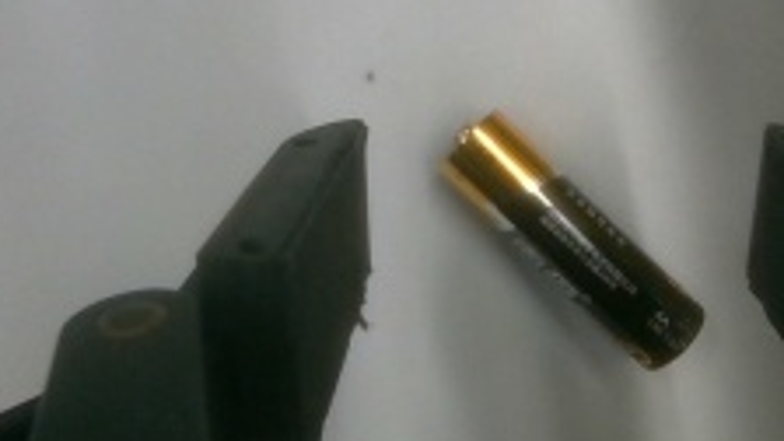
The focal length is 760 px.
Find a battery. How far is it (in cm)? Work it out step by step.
Pixel: (572, 243)
Edges: (458, 136), (682, 348)
Size in the image = sqrt((682 - 458)^2 + (348 - 136)^2) = 308 px
Real size ≈ 4.9 cm
Distance = focal length * real size / size in the image = 760 * 4.9 / 308 = 12.1 cm
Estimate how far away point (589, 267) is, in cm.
12.2
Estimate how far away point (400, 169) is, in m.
0.13
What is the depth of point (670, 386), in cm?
13.3
